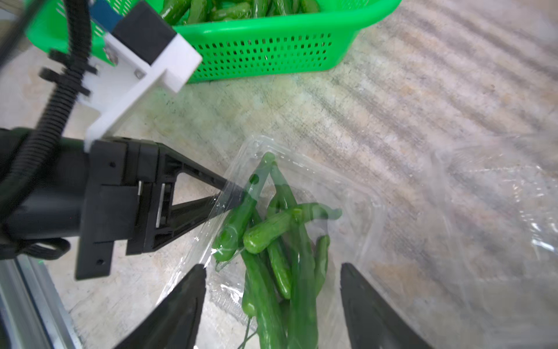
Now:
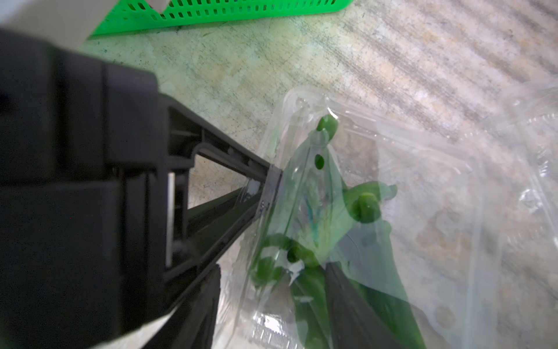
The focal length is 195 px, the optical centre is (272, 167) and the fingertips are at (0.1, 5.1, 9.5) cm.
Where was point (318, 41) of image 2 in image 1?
[309, 91]
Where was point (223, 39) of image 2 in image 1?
[239, 88]
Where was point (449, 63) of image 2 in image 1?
[423, 113]
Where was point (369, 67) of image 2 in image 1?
[347, 113]
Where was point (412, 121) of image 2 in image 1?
[378, 159]
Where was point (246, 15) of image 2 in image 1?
[256, 73]
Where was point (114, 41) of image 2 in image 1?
[171, 88]
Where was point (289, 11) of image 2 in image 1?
[288, 70]
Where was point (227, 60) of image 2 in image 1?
[240, 104]
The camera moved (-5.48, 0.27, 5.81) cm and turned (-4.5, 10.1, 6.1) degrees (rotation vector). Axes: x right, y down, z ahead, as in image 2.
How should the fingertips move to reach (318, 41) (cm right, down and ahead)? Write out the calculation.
Same point in image 1: (309, 91)
Lens distortion: small
With the camera's turn undone = (309, 91) rotated by (4.5, -10.1, -6.1) degrees = (266, 72)
Disparity in x = 266 - 318 = -52 px
Pixels from centre = 266 - 272 = -6 px
Depth = (focal length * move right - pixels from centre * move ahead) / disparity = (195 * (-5.48) - (-6) * 5.81) / (-52) = (-1068.6 - (-34.86)) / (-52) = -1033.74 / (-52) = 19.9 cm
Right of the camera ~ 4.8 cm
Down from the camera ~ -11.9 cm
From the fingertips = (right, down, depth) - fingertips = (4.8, -11.9, 19.9) - (0.1, 5.1, 9.5) = (4.7, -17.0, 10.4) cm
Is that point where the fingertips would close? no
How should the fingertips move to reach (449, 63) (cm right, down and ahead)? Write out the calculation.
Same point in image 1: (423, 113)
Lens distortion: small
With the camera's turn undone = (423, 113) rotated by (4.5, -10.1, -6.1) degrees = (371, 90)
Disparity in x = 371 - 449 = -78 px
Pixels from centre = 371 - 272 = 99 px
Depth = (focal length * move right - pixels from centre * move ahead) / disparity = (195 * (-5.48) - 99 * 5.81) / (-78) = (-1068.6 - 575.19) / (-78) = -1643.79 / (-78) = 21.1 cm
Right of the camera ~ 19.3 cm
Down from the camera ~ -10.4 cm
From the fingertips = (right, down, depth) - fingertips = (19.3, -10.4, 21.1) - (0.1, 5.1, 9.5) = (19.2, -15.5, 11.6) cm
Is that point where the fingertips would close? no
